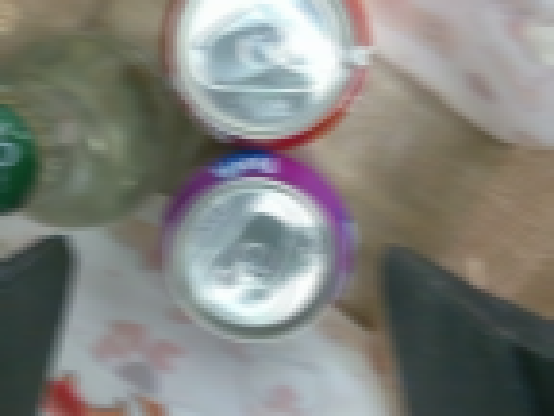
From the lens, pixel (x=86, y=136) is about 145 millimetres away.
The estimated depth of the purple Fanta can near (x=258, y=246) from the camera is 176 millimetres.
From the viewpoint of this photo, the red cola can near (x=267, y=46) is 164 millimetres away.
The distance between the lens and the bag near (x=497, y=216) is 222 millimetres.
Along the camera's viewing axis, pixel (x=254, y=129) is 171 millimetres out.
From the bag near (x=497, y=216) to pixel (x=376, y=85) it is 89 millimetres.
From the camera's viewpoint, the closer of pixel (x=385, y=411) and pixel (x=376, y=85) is pixel (x=385, y=411).
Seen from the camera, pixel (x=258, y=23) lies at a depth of 163 millimetres.
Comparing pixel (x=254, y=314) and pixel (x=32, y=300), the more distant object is pixel (x=254, y=314).
